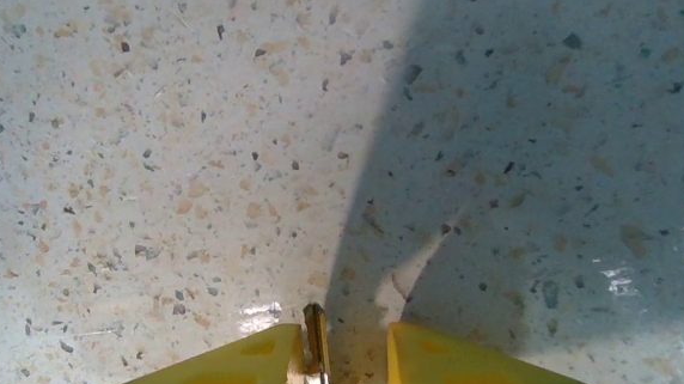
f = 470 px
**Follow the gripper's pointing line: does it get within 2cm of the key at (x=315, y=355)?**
Yes.

